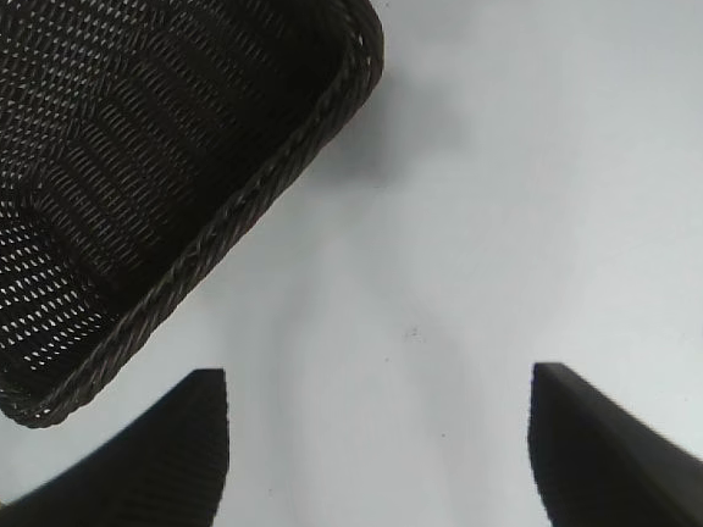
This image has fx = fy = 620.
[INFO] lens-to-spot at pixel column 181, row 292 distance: 296 millimeters.
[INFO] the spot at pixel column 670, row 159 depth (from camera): 321 millimeters.
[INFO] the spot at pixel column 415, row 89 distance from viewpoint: 358 millimeters.
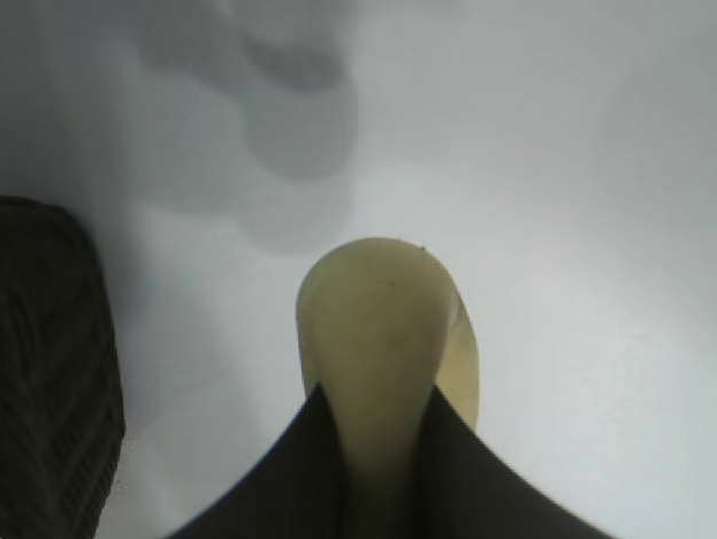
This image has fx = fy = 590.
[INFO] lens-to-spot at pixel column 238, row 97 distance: 236 millimeters.
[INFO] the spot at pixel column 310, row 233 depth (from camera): 250 millimeters.
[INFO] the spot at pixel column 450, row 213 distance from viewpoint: 242 millimeters.
